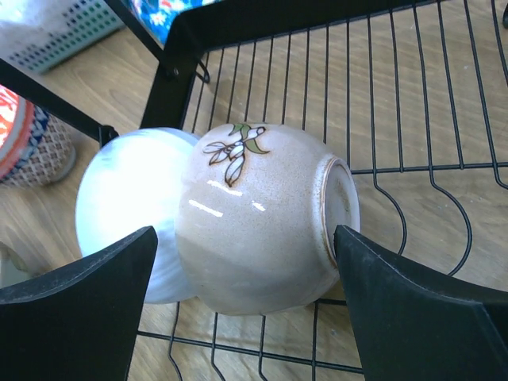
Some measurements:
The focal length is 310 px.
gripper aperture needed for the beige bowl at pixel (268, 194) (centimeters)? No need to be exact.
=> 9
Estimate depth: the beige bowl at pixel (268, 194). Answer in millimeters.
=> 132
